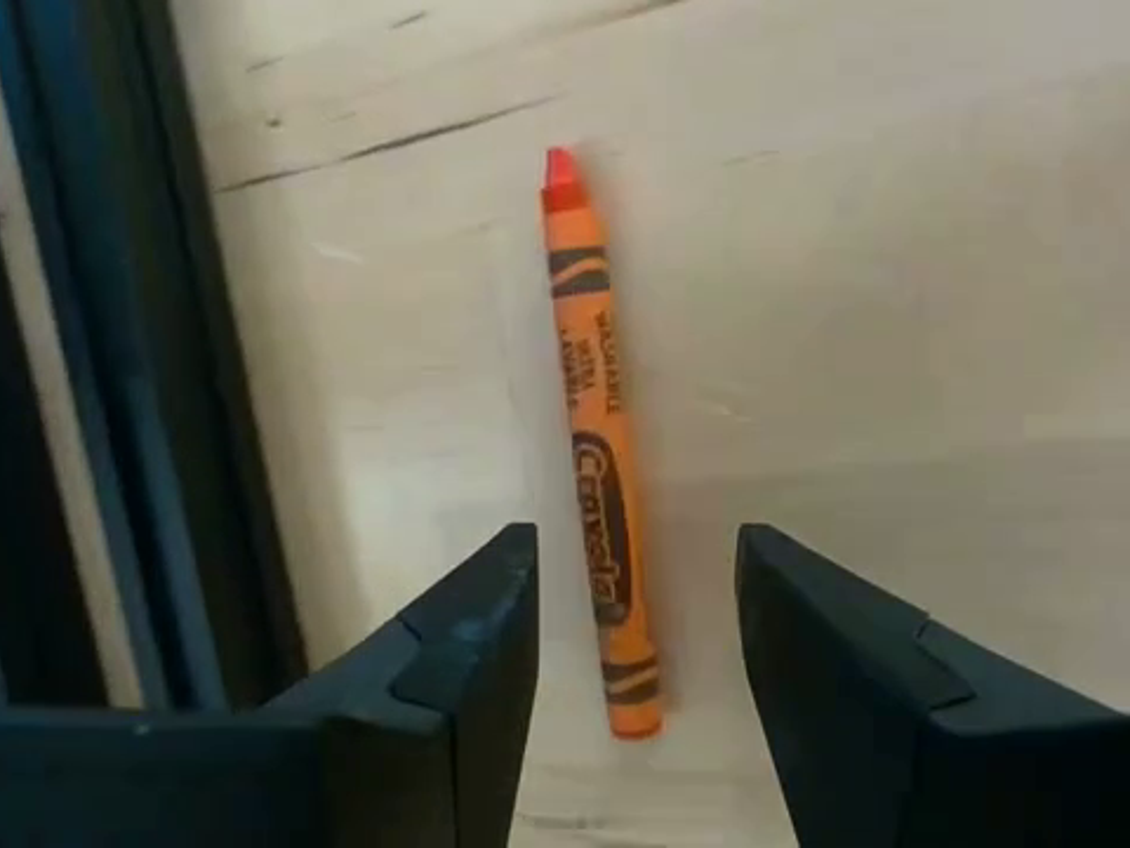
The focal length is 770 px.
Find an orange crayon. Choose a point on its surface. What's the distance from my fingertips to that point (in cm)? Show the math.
Where the fingertips would meet: at (647, 563), depth ~ 11.0 cm
Orange crayon: at (596, 472), depth ~ 10.8 cm
Forward = object depth - fingertip depth = 10.8 - 11.0 = -0.2 cm
Right of the fingertips ~ -0.7 cm
Down from the fingertips ~ -1.3 cm
Distance = sqrt(forward**2 + right**2 + down**2) = sqrt((-0.2)**2 + (-0.7)**2 + (-1.3)**2) = 1.5 cm
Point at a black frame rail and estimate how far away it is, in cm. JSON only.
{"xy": [78, 354], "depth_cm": 12.5}
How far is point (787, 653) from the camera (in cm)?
8.4
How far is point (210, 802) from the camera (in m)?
0.034
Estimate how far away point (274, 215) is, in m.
0.127
